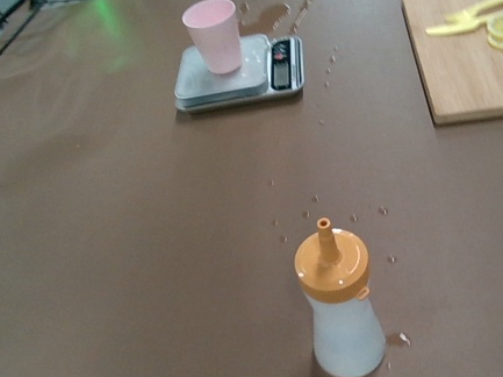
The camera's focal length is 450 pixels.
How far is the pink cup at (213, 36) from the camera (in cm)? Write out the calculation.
True span ~ 6.5 cm
Endpoints: (193, 39), (238, 33)
Span in pixels = sqrt((238 - 193)**2 + (39 - 33)**2) = 45 px
Distance from the camera = focal length * true span / span in pixels = 450 * 6.5 / 45 = 65.0 cm
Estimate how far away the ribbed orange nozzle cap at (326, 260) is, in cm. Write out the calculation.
True span ~ 4.7 cm
Endpoints: (295, 260), (368, 260)
Span in pixels = 368 - 295 = 73 px
Distance from the camera = focal length * true span / span in pixels = 450 * 4.7 / 73 = 29.0 cm
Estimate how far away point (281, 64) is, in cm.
70.9
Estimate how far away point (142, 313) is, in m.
0.513
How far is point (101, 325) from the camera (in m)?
0.513
